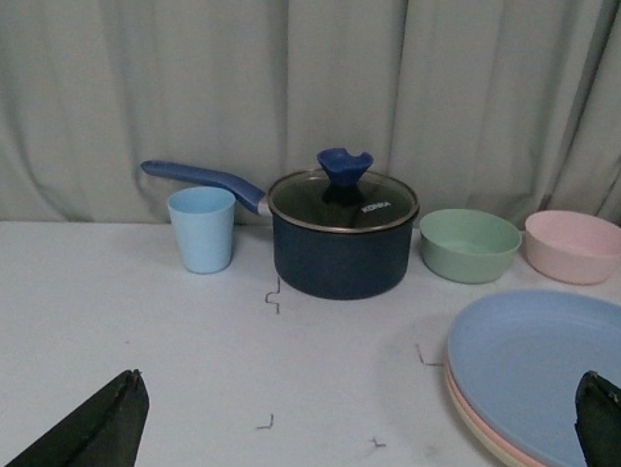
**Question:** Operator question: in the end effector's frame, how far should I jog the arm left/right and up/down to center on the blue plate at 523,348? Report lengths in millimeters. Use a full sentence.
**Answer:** It's 199 millimeters right and 245 millimeters down in the gripper's frame.

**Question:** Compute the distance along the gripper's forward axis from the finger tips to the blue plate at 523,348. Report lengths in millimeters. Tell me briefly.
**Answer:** Approx. 309 millimeters.

